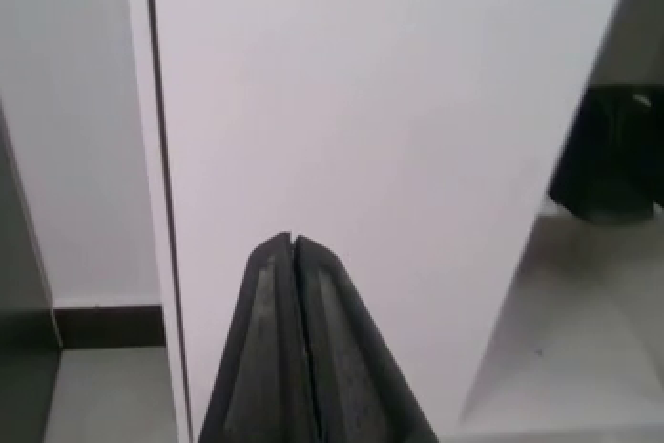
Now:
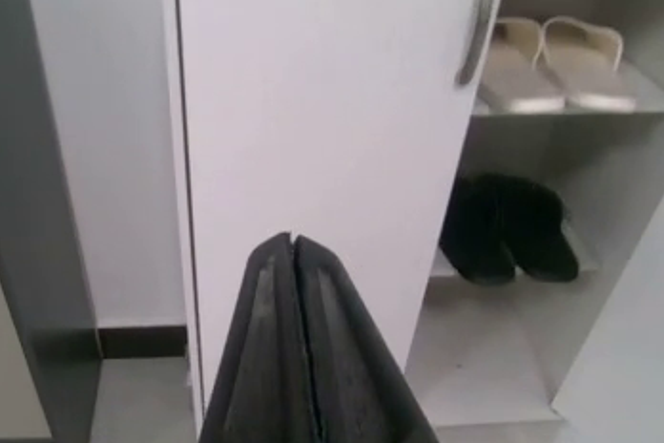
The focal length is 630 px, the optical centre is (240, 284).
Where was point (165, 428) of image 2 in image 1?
[141, 440]
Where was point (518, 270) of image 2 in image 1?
[656, 206]
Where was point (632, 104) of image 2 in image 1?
out of view
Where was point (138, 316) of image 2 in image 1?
[106, 293]
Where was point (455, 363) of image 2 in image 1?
[532, 349]
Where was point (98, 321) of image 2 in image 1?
[54, 301]
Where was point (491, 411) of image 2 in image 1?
[590, 414]
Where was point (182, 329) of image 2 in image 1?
[160, 311]
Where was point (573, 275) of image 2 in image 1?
out of view
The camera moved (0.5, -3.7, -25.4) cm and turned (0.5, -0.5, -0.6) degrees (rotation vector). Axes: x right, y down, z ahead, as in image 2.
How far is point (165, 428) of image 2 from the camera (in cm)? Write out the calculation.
Same point in image 1: (141, 440)
Lens distortion: small
Without the rotation = (141, 440) rotated by (-0.5, 0.5, 0.6) degrees = (145, 445)
Parallax in x = 145 - 165 = -20 px
Pixels from centre = 145 - 240 = -95 px
Depth = (focal length * move right - pixels from centre * move ahead) / parallax = (630 * 0.5 - (-95) * (-25.4)) / (-20) = (315 - 2413) / (-20) = -2098 / (-20) = 104.9 cm
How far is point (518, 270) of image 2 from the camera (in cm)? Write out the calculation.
Same point in image 1: (656, 206)
Lens distortion: small
Without the rotation = (656, 206) rotated by (-0.5, 0.5, 0.6) degrees = (664, 216)
Parallax in x = 664 - 518 = 146 px
Pixels from centre = 664 - 240 = 424 px
Depth = (focal length * move right - pixels from centre * move ahead) / parallax = (630 * 0.5 - 424 * (-25.4)) / 146 = (315 - (-10769.6)) / 146 = 11084.6 / 146 = 75.9 cm
